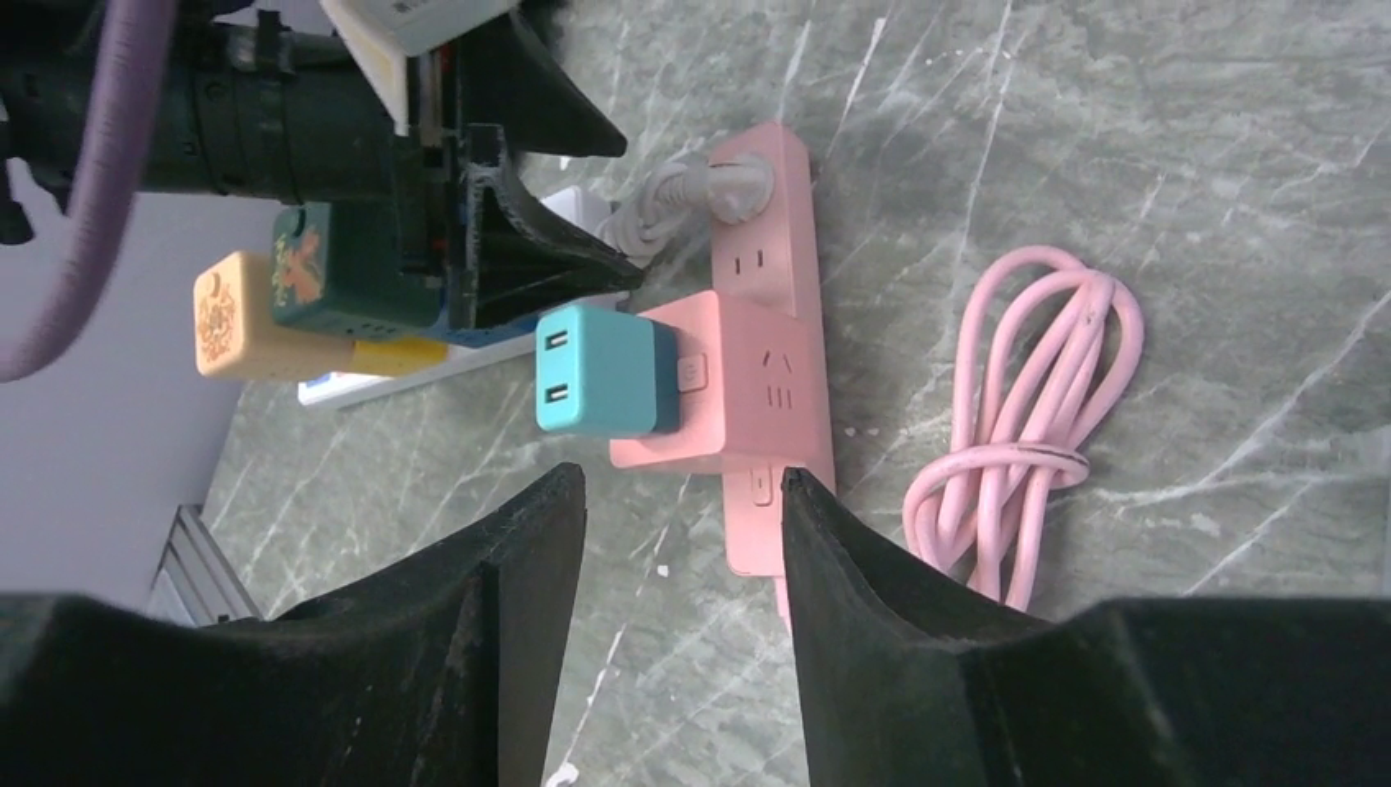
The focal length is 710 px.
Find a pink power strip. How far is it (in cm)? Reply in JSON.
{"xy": [750, 340], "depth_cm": 26.5}
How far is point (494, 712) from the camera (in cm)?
8.6
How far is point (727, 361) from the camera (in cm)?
25.2
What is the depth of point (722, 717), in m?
0.33
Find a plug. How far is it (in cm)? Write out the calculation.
Location: (606, 351)
Edges: (537, 370), (674, 370)
Apparent size = 674 - 537 = 137 px
True size: about 4.8 cm
Distance from the camera = focal length * true size / apparent size = 710 * 4.8 / 137 = 24.9 cm
